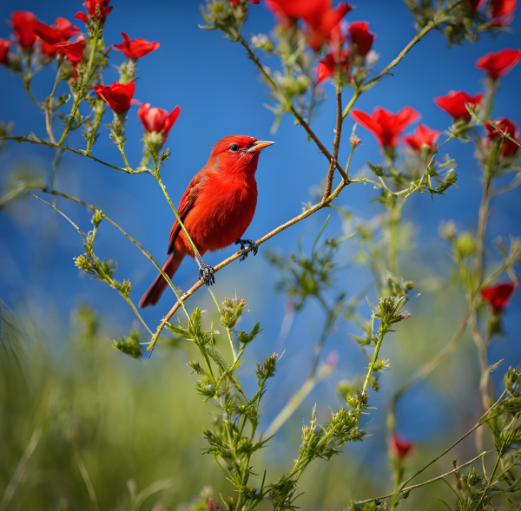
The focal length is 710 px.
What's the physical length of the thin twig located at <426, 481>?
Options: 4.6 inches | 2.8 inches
4.6 inches
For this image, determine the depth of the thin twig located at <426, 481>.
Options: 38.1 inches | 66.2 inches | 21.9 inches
21.9 inches
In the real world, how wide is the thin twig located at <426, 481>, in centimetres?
0.2 centimetres.
